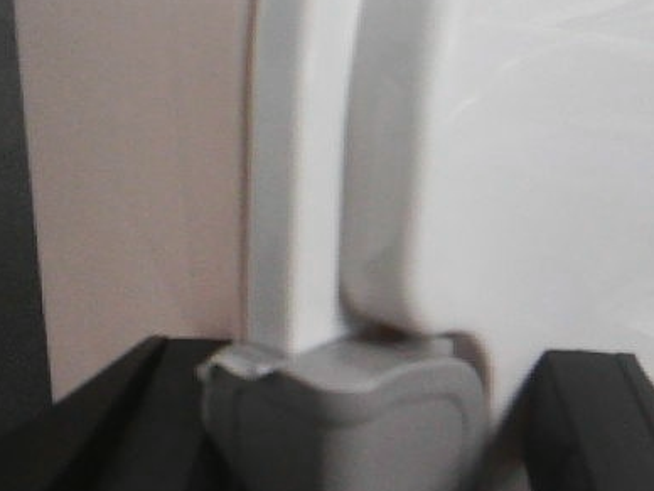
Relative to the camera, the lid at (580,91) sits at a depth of 101 mm.
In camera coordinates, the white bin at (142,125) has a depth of 104 mm.
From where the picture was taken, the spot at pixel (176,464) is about 86 mm away.
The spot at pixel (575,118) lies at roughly 102 mm from the camera.
